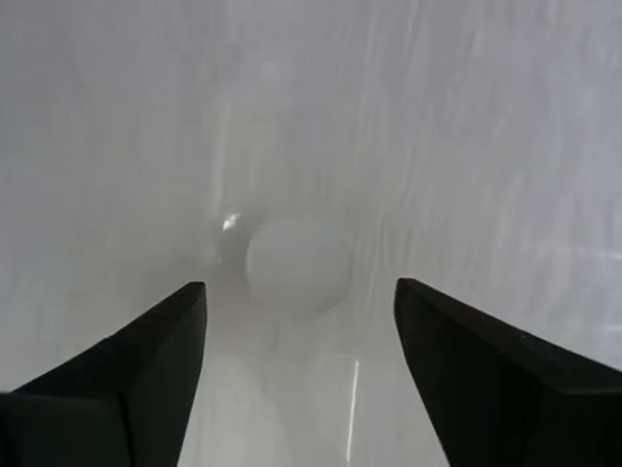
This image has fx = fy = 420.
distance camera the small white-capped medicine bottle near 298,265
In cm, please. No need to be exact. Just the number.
14
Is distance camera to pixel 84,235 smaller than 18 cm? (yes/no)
Yes.
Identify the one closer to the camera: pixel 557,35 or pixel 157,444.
pixel 157,444
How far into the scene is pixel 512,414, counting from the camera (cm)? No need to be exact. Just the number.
7
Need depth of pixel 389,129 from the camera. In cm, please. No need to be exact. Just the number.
15
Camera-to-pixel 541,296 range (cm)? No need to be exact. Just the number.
16
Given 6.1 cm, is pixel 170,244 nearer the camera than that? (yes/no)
No.
